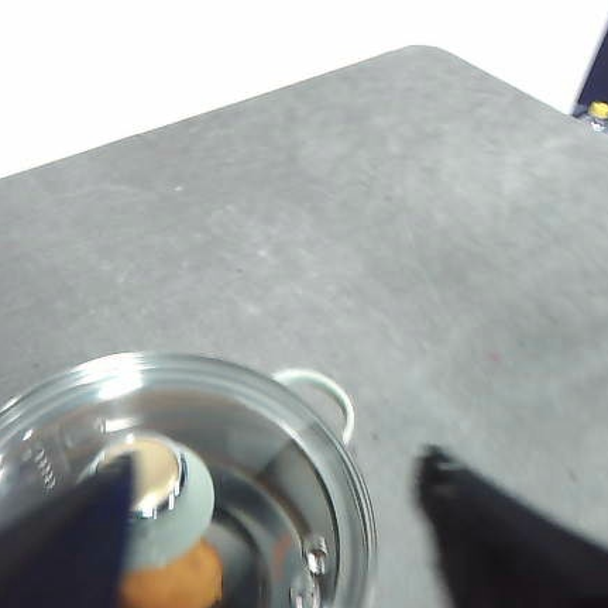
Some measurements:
**If the gripper swept sideways toward the orange-brown potato, which of its sides, right or left, would the gripper reach last, as seen from the camera?**
left

**Suppose the gripper grabbed at its current spot and missed the orange-brown potato; from the camera's view, was the orange-brown potato to the left or right of the miss?**
left

**Would a line sliding down from the top of the photo reach the lid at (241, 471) before the orange-brown potato?**
yes

